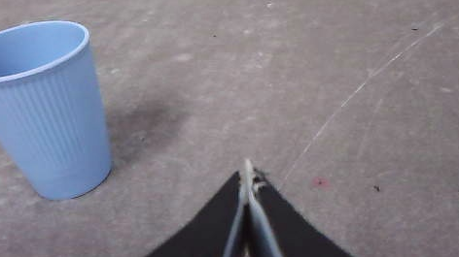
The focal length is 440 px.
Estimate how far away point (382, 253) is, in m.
0.245
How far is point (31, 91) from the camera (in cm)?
25.3
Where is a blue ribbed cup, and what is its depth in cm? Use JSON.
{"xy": [27, 77], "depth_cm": 24.8}
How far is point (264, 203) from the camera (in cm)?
10.6
